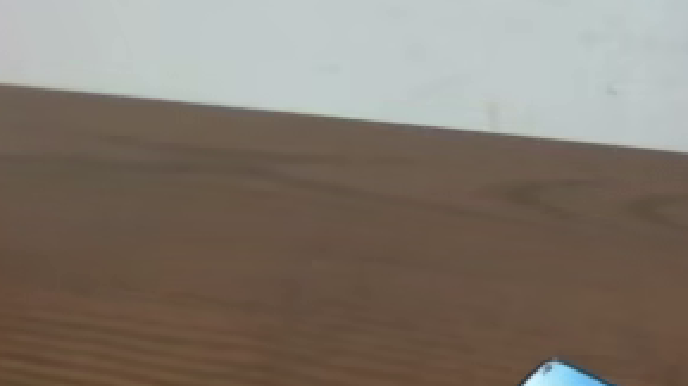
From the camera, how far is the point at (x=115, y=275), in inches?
17.7
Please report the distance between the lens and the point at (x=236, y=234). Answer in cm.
48.6
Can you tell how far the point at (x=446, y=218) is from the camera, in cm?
49.6
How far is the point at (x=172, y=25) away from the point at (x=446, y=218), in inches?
11.3
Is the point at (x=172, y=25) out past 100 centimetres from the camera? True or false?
false
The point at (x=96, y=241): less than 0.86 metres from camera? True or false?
true
